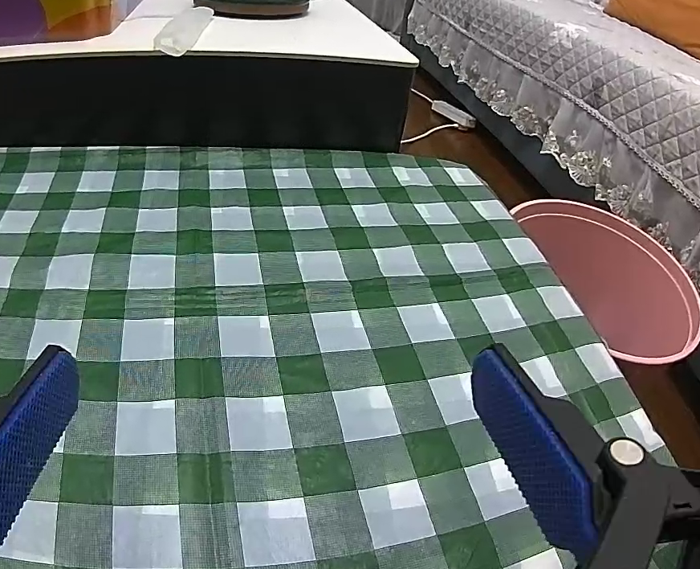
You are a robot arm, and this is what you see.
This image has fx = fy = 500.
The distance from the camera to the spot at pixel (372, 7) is 208.8 cm.
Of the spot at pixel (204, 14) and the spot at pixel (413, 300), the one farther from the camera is the spot at pixel (204, 14).
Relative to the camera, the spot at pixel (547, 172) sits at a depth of 102.1 cm.
